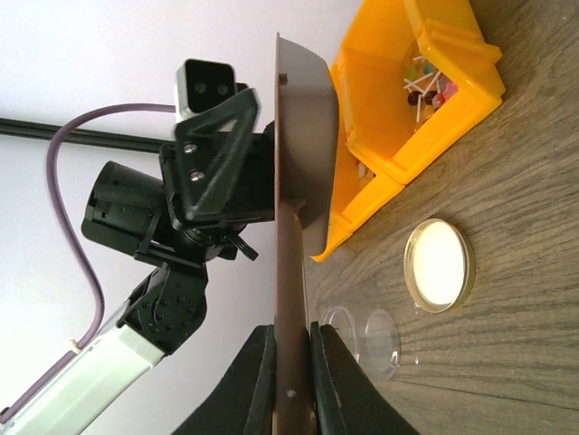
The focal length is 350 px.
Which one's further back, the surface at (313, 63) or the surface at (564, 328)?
The surface at (564, 328) is further away.
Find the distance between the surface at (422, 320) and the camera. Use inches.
Approximately 13.7 in.
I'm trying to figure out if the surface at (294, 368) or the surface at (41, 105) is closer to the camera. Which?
That would be the surface at (294, 368).
